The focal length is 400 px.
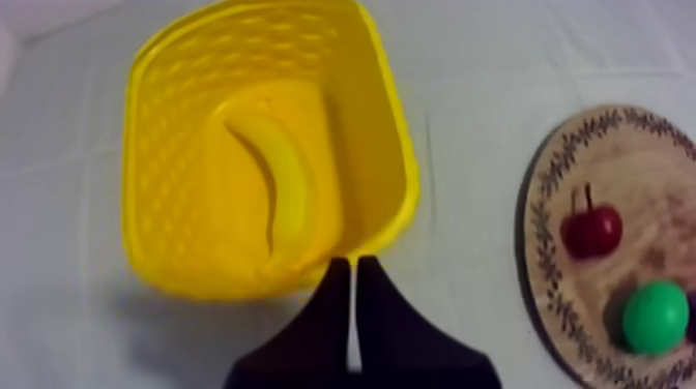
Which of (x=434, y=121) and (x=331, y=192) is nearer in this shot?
(x=331, y=192)

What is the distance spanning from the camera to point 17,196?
36.6 cm

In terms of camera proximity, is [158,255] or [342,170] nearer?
[158,255]

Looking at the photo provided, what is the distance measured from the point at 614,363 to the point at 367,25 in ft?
1.200

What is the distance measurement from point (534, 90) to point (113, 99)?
488mm

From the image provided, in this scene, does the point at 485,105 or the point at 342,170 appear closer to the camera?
the point at 342,170

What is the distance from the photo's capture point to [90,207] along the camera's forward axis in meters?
0.361

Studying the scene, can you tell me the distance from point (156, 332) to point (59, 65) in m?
0.400

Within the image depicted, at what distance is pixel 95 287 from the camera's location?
1.088 feet

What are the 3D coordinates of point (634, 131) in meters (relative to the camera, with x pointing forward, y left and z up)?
(0.373, -0.332, 0.076)

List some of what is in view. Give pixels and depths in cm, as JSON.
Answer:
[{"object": "banana", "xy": [289, 191], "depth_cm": 34.8}]

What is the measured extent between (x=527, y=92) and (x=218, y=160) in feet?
1.102

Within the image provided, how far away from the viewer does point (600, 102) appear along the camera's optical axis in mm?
401

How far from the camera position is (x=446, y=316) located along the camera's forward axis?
1.057 ft

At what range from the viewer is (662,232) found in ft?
1.110

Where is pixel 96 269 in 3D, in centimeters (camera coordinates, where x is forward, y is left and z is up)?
(33.8, 25.0, -7.2)

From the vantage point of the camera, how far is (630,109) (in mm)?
380

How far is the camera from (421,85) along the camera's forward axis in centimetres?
40.8
